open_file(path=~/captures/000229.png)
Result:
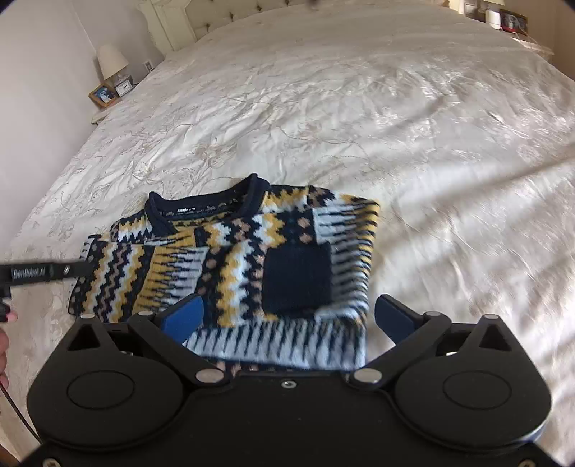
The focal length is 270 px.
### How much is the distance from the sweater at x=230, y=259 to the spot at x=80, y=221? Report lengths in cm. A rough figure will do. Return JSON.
{"estimate_cm": 41}

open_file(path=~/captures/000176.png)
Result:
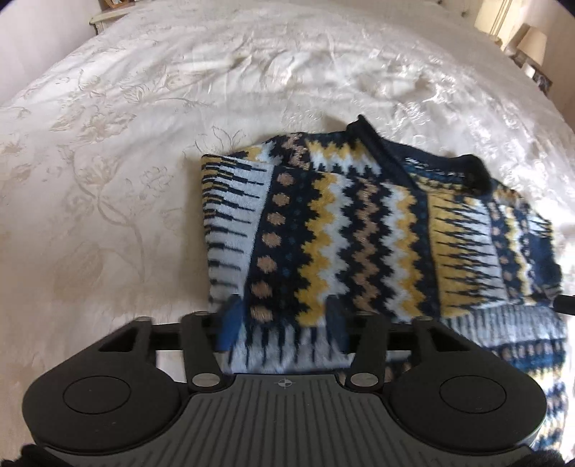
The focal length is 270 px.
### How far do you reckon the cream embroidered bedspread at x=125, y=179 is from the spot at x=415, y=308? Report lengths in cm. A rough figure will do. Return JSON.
{"estimate_cm": 26}

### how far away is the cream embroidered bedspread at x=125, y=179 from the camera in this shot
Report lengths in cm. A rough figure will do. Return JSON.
{"estimate_cm": 21}

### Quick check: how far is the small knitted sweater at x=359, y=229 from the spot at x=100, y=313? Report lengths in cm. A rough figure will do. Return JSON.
{"estimate_cm": 21}

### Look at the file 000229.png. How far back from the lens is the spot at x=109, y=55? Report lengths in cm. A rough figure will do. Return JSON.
{"estimate_cm": 110}

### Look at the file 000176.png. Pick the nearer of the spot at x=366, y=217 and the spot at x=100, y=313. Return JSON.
{"estimate": "spot at x=100, y=313"}

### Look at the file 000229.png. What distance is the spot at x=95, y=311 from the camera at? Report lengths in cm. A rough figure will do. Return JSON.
{"estimate_cm": 29}

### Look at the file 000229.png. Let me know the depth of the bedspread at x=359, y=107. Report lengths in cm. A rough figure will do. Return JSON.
{"estimate_cm": 41}

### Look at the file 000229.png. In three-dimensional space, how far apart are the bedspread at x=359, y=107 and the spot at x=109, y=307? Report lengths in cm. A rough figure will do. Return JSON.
{"estimate_cm": 49}

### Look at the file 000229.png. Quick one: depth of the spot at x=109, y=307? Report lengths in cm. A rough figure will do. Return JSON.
{"estimate_cm": 28}

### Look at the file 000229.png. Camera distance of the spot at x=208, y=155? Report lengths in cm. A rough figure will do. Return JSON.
{"estimate_cm": 43}

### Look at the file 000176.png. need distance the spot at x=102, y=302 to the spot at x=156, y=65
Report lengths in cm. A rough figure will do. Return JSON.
{"estimate_cm": 35}

